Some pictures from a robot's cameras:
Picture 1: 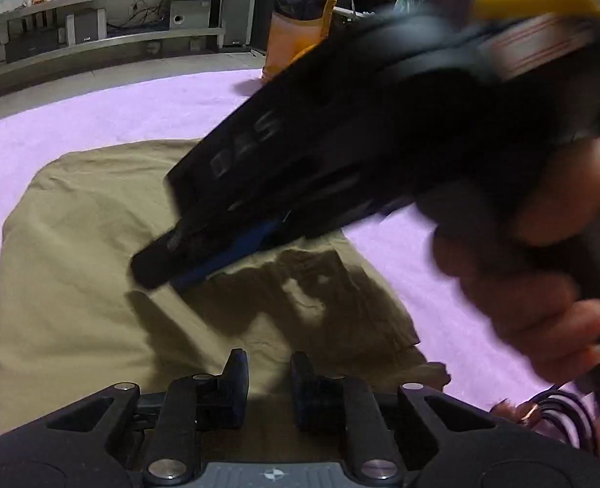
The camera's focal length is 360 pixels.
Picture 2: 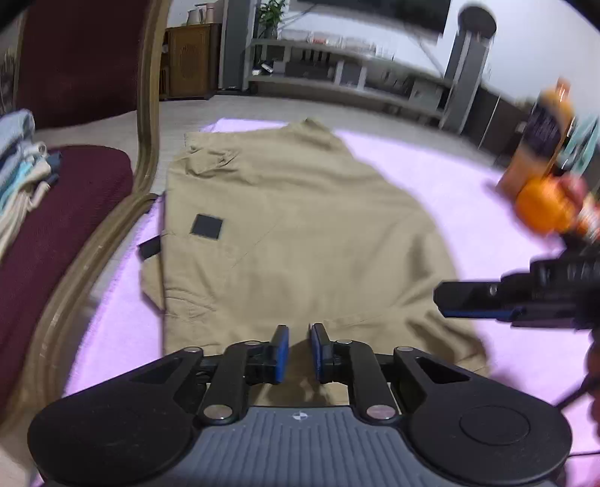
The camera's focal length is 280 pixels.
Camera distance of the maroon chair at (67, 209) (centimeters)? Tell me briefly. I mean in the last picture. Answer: Approximately 20.5 cm.
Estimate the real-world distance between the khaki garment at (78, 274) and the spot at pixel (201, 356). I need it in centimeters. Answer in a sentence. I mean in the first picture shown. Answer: It comes to 8.0 cm.
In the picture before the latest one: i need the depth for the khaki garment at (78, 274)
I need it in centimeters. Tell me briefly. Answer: Maybe 16.3 cm.
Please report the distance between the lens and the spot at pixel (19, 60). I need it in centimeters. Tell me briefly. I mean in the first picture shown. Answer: About 137.0 cm from the camera.
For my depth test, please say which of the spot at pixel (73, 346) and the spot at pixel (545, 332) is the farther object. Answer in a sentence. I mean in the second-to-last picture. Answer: The more distant is the spot at pixel (73, 346).
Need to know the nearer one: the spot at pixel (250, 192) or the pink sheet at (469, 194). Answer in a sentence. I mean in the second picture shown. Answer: The spot at pixel (250, 192) is in front.
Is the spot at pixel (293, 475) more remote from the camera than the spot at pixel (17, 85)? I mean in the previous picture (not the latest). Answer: no
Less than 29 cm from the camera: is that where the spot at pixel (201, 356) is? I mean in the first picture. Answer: yes
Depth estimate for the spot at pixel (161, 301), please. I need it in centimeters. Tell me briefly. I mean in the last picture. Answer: Approximately 20.0 cm.
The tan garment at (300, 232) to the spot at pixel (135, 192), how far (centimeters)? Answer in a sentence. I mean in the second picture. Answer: It comes to 22.1 cm.
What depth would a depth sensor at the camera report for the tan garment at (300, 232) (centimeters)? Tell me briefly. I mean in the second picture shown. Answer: Roughly 27.8 cm from the viewpoint.
